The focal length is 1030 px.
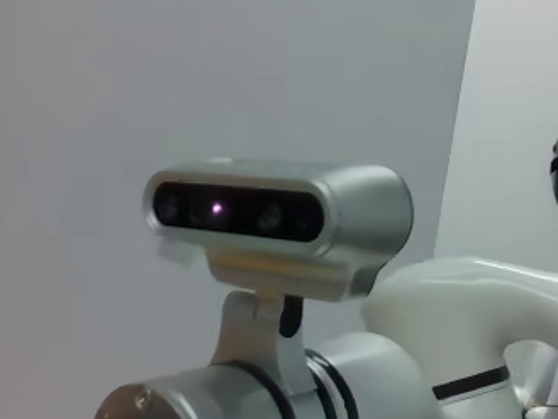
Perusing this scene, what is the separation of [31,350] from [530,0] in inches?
79.76

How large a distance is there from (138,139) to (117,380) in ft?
0.636

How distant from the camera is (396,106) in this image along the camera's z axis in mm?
822

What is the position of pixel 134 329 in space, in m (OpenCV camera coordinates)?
(-0.115, 0.096, 0.822)

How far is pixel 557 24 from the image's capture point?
2559mm

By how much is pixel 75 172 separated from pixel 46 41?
0.363 ft

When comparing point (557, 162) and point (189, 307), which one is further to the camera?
point (557, 162)

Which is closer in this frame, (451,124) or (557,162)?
(451,124)

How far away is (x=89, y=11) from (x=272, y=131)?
18.1 cm

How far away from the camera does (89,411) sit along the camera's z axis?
81.7 cm

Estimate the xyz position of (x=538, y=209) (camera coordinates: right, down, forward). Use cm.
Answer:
(63.2, 0.0, 252.4)

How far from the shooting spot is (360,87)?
82.5 centimetres

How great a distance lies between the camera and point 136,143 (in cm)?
83.6

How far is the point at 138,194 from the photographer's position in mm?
830

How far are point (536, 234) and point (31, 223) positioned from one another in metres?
1.874

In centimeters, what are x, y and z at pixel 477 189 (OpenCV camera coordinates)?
(48.7, -5.0, 253.8)

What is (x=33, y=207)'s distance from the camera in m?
0.838

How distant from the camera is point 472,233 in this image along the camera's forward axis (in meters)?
2.530

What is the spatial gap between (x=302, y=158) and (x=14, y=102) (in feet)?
0.788

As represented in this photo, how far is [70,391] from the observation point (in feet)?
2.693
